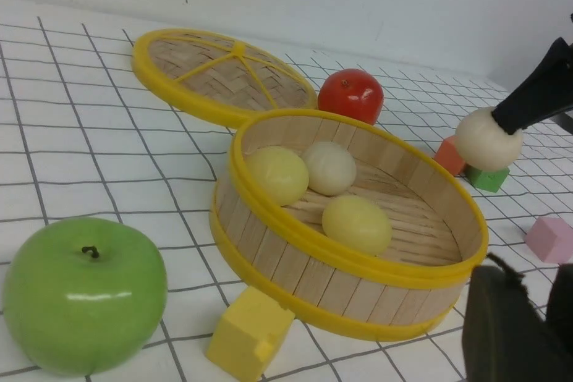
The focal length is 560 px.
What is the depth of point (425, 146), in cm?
73.0
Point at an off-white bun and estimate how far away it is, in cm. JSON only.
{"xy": [487, 148], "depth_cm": 49.6}
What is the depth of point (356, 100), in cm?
63.2
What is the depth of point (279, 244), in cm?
37.3
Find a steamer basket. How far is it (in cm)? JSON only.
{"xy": [380, 297], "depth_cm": 37.0}
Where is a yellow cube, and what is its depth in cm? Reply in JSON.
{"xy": [253, 325], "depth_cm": 32.0}
